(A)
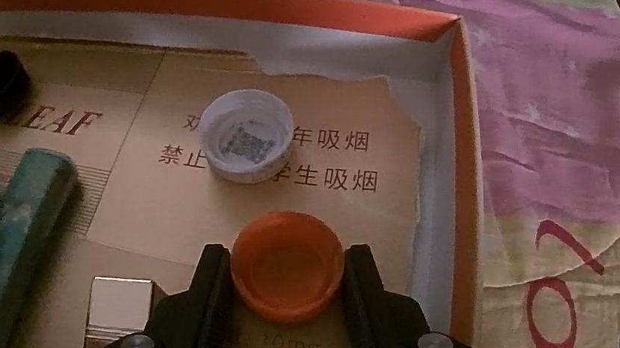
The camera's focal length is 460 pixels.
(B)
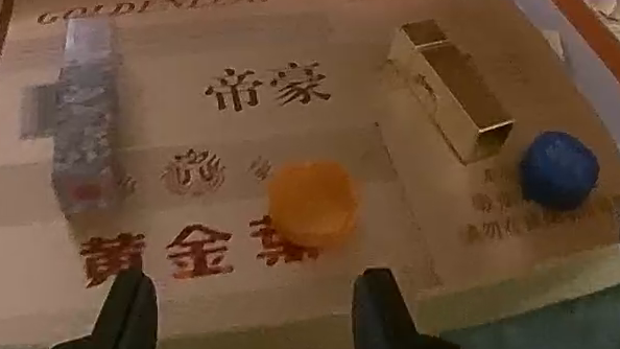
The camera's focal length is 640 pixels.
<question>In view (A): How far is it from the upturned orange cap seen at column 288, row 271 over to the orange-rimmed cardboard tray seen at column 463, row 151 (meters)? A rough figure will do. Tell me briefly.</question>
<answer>approx 0.06 m</answer>
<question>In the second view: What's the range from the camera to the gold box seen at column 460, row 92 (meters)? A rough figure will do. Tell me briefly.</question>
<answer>It's roughly 0.23 m from the lens.</answer>
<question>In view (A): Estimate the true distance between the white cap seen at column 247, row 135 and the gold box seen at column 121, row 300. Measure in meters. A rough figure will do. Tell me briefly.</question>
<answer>Best guess: 0.07 m.</answer>
